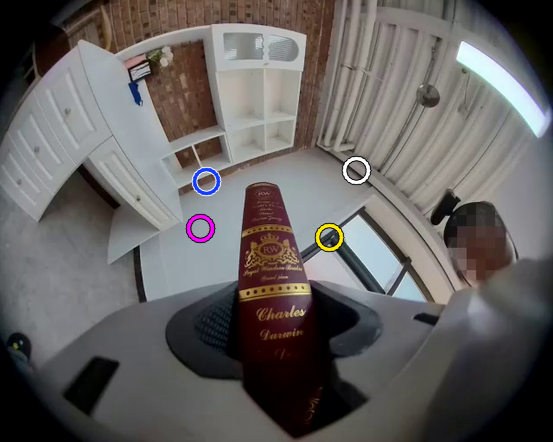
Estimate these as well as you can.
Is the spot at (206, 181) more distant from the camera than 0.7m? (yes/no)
Yes
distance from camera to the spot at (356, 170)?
1.52m
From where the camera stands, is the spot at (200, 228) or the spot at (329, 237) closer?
The spot at (200, 228)
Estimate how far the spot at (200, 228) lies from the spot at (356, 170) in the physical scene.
1.94m
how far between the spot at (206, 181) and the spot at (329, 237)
1.47m
